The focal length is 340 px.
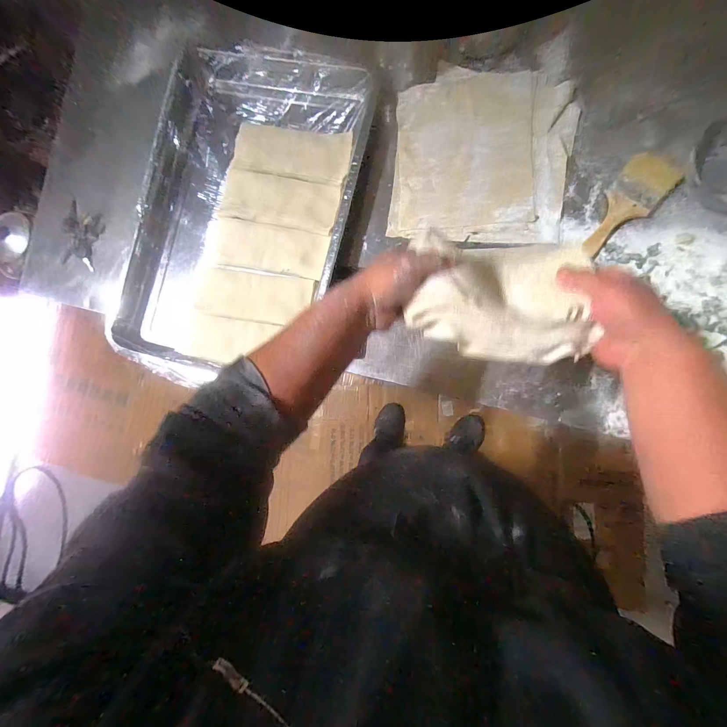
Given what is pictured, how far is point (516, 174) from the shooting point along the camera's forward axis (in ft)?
1.91

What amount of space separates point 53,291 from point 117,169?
1.062 ft

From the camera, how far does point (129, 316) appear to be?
0.64 metres

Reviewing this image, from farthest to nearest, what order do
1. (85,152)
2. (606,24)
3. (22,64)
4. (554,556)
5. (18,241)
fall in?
(18,241), (85,152), (22,64), (606,24), (554,556)

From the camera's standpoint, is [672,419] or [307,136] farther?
[307,136]

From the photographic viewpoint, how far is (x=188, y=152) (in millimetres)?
655

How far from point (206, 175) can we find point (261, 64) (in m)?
0.22

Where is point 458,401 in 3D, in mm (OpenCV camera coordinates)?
(165, 65, 583)

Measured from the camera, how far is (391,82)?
58.6cm

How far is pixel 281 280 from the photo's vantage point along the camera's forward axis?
62.8 centimetres

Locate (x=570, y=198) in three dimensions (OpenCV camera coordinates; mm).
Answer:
(345, -275, 557)

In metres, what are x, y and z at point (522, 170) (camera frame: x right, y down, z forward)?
(0.275, -0.335, 0.580)

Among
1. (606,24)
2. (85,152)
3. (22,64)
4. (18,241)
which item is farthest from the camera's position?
(18,241)

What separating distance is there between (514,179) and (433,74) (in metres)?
0.24

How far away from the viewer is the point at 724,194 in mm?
513

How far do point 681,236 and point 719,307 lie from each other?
12.3cm

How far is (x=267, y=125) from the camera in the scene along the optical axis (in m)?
0.65

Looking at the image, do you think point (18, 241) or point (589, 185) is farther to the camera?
point (18, 241)

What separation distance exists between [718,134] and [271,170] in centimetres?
71.5

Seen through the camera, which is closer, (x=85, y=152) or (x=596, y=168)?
(x=596, y=168)

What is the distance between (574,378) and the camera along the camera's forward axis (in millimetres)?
542

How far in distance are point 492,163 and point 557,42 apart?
0.22m

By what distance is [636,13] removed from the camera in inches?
20.44
